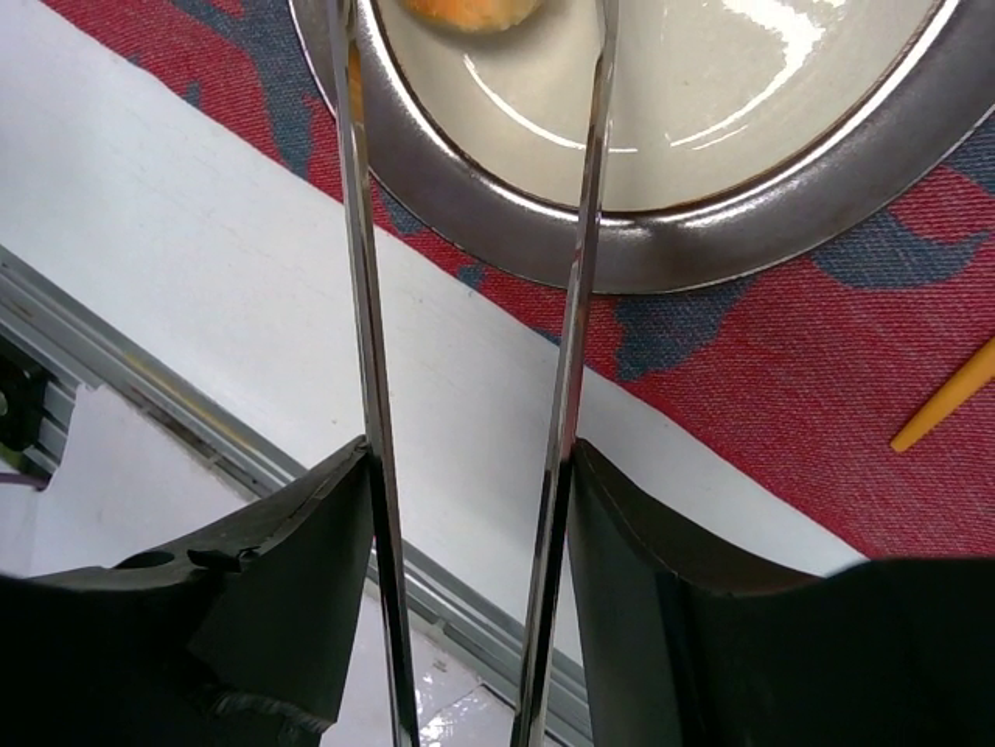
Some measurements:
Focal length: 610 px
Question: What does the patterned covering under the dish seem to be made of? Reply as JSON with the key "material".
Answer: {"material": "woven fabric"}

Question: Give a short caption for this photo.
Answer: Gripper reaching over a round dish

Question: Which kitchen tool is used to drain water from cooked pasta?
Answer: A colander

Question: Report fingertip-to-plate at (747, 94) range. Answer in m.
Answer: 0.13 meters

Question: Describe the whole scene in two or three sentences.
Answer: A round dish with a cream inside and a shiny grey rim sits on a red and blue patterned cloth, with part of an orange item inside it. Two long, thin gripper fingers with black mounts reach up over a white surface toward the dish. The tapered end of a yellow-orange object lies on the cloth at the right.

